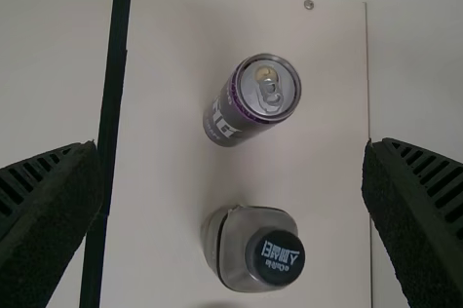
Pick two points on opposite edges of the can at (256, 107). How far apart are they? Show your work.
True span ≈ 5.1 cm
Endpoints: (228, 79), (274, 125)
Span in the image = √((274 − 228)² + (125 − 79)²) = 65 px
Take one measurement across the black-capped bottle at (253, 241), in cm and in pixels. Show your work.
True span ≈ 6.3 cm
Endpoints: (253, 207), (253, 291)
Span in the image = 291 − 207 = 84 px
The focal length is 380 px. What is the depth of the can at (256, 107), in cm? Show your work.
Distance from the camera = focal length × true span / span in the image = 380 × 5.1 / 65 = 29.8 cm
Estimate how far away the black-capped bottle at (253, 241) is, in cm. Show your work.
Distance from the camera = focal length × true span / span in the image = 380 × 6.3 / 84 = 28.5 cm
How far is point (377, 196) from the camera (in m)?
0.104
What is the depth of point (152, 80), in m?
0.423
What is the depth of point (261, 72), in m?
0.300
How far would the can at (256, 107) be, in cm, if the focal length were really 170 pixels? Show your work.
Distance from the camera = focal length × true span / span in the image = 170 × 5.1 / 65 = 13.3 cm
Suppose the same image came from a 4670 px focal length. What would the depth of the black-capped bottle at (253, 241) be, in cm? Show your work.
Distance from the camera = focal length × true span / span in the image = 4670 × 6.3 / 84 = 350.2 cm
